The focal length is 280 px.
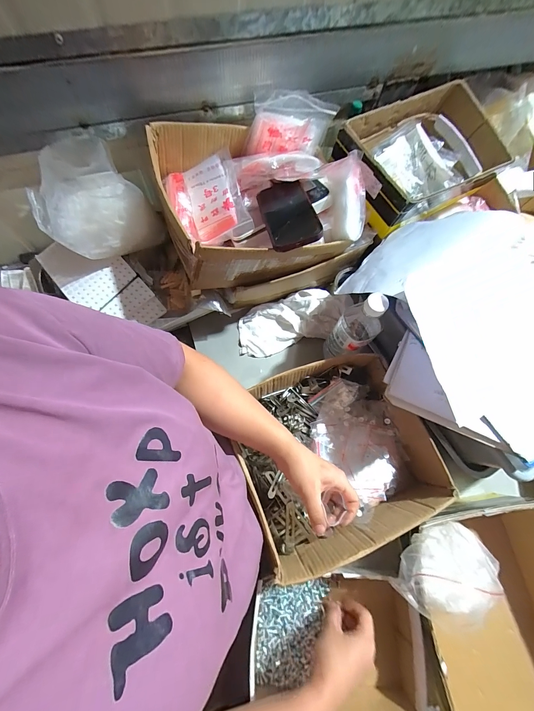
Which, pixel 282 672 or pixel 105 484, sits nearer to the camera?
pixel 105 484

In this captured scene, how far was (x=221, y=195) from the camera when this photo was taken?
0.486m

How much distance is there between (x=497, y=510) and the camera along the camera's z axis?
16.86 inches

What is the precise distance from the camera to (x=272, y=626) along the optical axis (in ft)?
1.453

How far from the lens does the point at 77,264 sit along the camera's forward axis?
1.841 ft

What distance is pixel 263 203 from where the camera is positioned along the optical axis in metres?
0.541

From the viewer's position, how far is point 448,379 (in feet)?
1.455

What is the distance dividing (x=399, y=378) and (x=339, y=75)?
0.538 meters

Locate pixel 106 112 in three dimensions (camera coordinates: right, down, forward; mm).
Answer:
(-253, -384, 447)

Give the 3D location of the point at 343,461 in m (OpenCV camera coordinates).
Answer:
(0.131, 0.183, 0.489)

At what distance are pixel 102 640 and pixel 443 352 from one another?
0.497m

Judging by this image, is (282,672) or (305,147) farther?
(305,147)

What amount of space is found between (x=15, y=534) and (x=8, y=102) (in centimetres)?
56.1

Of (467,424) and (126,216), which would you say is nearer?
(467,424)

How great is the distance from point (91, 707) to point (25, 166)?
2.224 feet

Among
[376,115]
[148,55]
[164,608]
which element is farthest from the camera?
[376,115]

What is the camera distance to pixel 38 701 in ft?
0.452

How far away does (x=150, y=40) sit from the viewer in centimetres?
38.5

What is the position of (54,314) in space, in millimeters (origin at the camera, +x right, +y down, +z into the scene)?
(-166, -32, 222)

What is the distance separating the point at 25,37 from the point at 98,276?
1.015ft

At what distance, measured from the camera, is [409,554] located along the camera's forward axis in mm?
394

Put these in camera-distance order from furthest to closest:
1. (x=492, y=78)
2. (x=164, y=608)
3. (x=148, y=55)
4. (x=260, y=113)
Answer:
(x=492, y=78) > (x=260, y=113) > (x=148, y=55) > (x=164, y=608)

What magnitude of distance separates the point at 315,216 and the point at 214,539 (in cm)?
52.1
